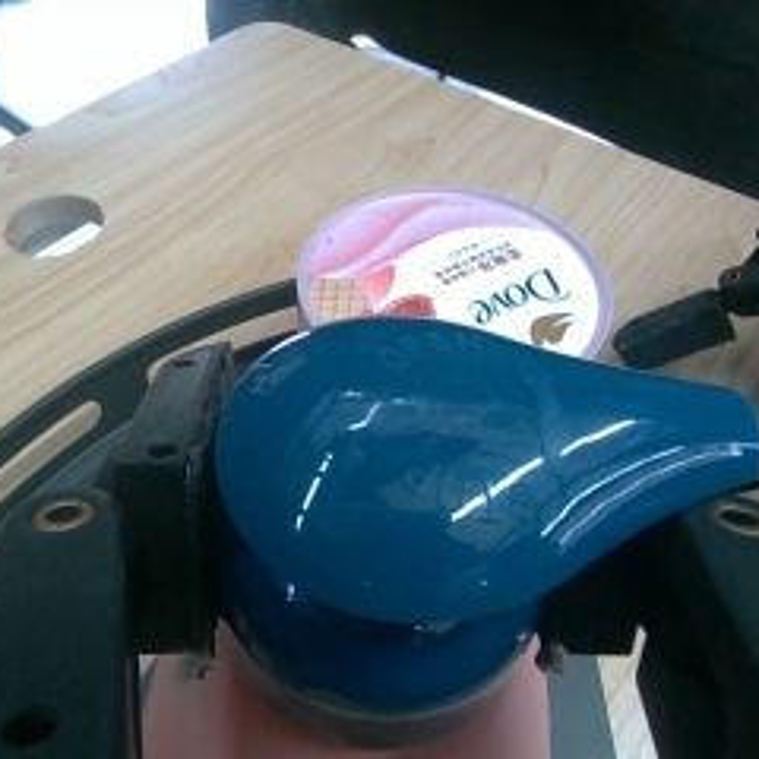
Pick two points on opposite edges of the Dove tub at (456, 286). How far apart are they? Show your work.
Physical size ≈ 9.5 cm
Opposite edges: (303, 248), (605, 284)
Size in pixels = √((605 − 303)² + (284 − 248)²) = 304 px
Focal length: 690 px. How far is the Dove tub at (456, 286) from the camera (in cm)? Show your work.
Distance = focal length × physical size / size in pixels = 690 × 9.5 / 304 = 21.6 cm
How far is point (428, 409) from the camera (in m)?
0.072
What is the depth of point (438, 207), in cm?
23.5
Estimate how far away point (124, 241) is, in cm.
34.0
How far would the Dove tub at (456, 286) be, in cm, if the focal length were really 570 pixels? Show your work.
Distance = focal length × physical size / size in pixels = 570 × 9.5 / 304 = 17.8 cm
